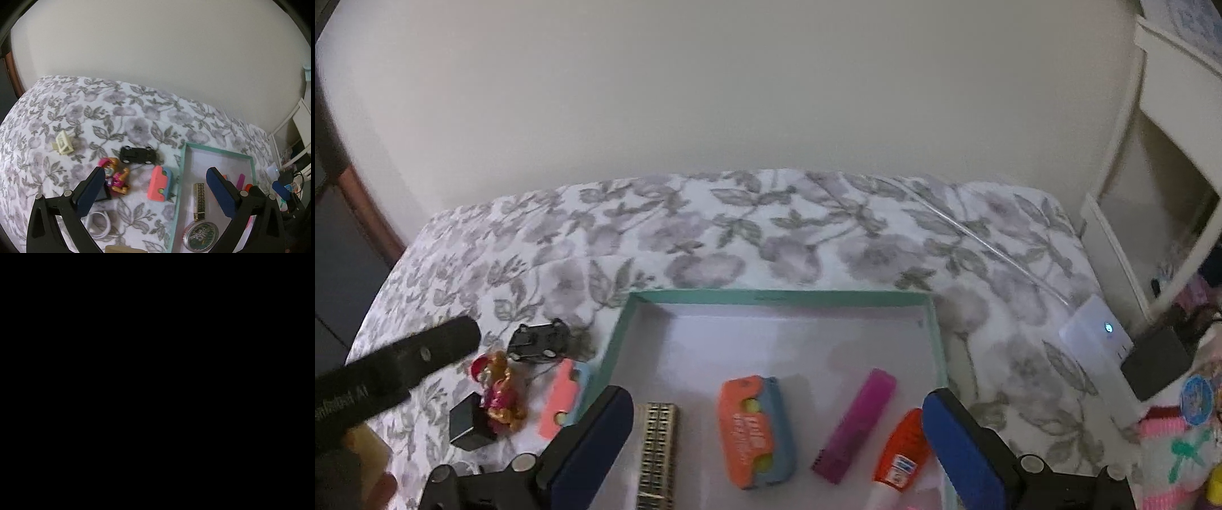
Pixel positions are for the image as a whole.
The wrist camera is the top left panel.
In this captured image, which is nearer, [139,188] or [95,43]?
[139,188]

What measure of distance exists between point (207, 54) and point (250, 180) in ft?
1.296

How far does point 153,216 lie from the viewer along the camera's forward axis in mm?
187

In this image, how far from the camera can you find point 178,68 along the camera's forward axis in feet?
1.118

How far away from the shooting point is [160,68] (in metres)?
0.353

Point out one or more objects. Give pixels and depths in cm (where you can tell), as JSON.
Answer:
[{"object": "pink-blue block", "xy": [160, 183], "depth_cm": 21.1}, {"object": "tray", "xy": [180, 175], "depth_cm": 22.5}, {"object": "black cube", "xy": [102, 192]}, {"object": "pink-orange figurine", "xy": [115, 178], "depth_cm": 19.8}, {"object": "white cable coil", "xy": [99, 223]}, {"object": "black toy car", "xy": [138, 155], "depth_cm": 23.2}]

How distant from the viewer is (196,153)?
0.274 m

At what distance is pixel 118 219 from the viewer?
174mm

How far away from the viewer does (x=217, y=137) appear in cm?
31.7

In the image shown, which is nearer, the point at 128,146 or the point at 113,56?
the point at 128,146

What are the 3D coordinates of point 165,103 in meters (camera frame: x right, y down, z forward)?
(0.033, -0.096, 0.364)

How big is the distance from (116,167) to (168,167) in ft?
0.357

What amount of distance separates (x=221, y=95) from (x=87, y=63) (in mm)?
536

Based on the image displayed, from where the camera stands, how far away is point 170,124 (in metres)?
0.309

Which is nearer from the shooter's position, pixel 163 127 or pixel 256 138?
pixel 163 127

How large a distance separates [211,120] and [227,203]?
1.088ft

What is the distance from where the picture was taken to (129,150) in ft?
0.766

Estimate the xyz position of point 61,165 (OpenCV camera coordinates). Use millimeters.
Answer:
(-213, 73, 206)
